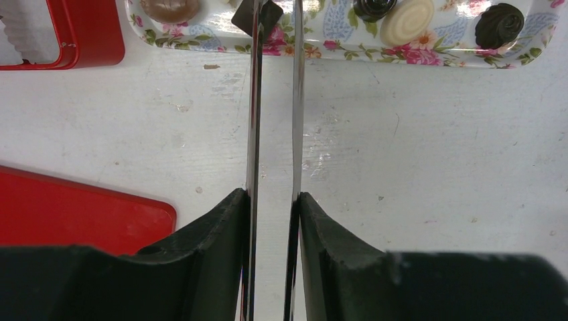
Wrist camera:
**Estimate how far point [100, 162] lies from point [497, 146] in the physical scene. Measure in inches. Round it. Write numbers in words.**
Fourteen inches.

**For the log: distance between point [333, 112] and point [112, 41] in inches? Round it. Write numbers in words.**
Seven inches.

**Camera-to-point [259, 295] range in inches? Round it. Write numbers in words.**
Twelve inches.

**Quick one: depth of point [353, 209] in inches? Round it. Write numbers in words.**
Eleven inches.

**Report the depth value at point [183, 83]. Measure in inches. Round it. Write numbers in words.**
Nine inches.

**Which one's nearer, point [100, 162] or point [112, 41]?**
Point [112, 41].

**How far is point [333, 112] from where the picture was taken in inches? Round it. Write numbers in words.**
Nine inches.

